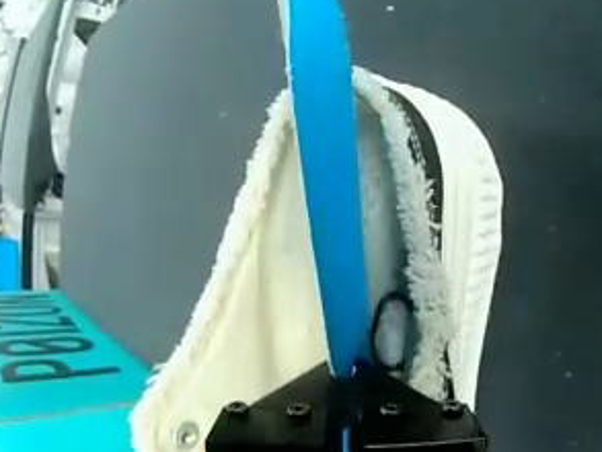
Looking at this photo, what's the depth of the blue insole at <317, 159> (inches)?

Roughly 3.9in.

Find how much deeper the surface at <27, 218> is than the surface at <533, 44> in this image. Use inches.

Roughly 38.0in.

Next, the distance between the blue insole at <317, 159> and the surface at <319, 401>. Use inches.

Roughly 2.2in.

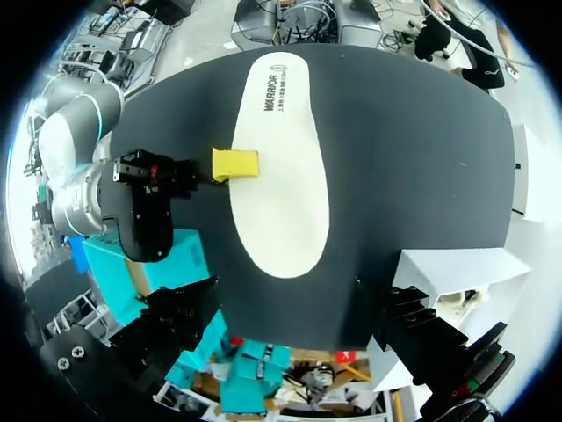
Looking at this photo, what's the depth of the printed insole at <281, 168> (inches)?

Roughly 6.0in.

Find how much deeper the surface at <329, 190> is than the surface at <275, 115> in this image. Use inches.

Roughly 5.4in.

Next, the distance between the printed insole at <281, 168> and the surface at <329, 190>. Use inches.

Roughly 6.1in.

